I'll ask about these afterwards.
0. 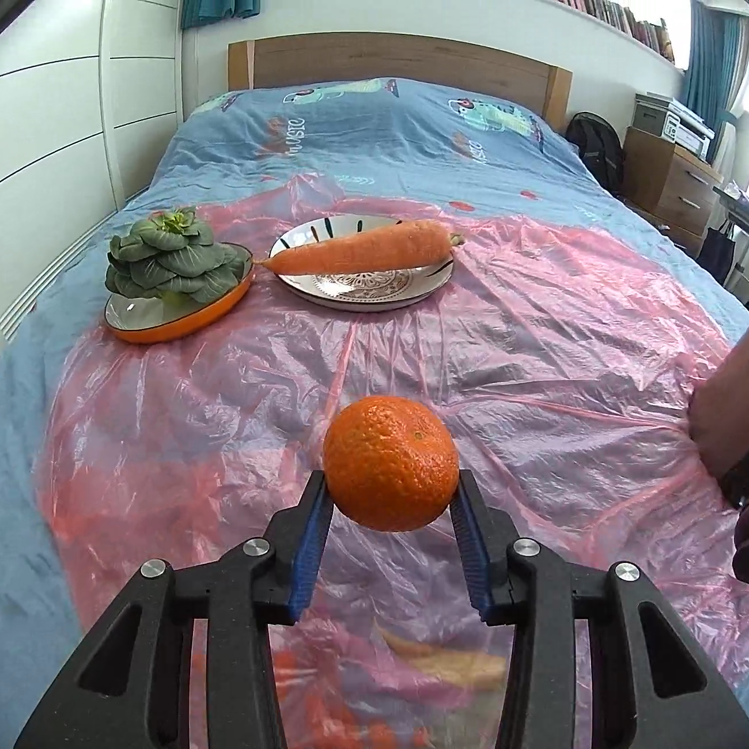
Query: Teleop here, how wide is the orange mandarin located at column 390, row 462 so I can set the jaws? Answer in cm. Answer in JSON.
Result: {"answer_cm": 4.3}
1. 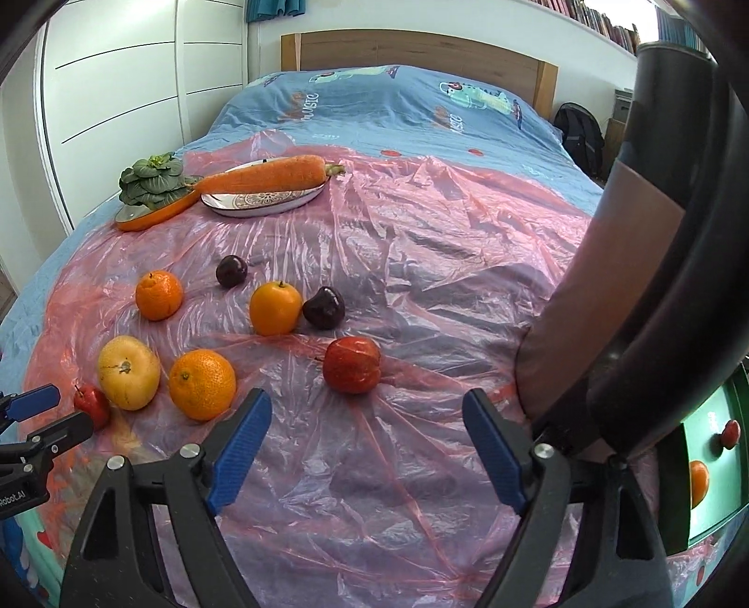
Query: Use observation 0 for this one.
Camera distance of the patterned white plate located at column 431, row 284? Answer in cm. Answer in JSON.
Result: {"answer_cm": 32.5}
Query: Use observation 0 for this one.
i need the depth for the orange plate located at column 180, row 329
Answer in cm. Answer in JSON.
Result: {"answer_cm": 26.2}
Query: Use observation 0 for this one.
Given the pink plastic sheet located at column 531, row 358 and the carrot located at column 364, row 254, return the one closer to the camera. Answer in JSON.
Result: {"answer": "pink plastic sheet"}
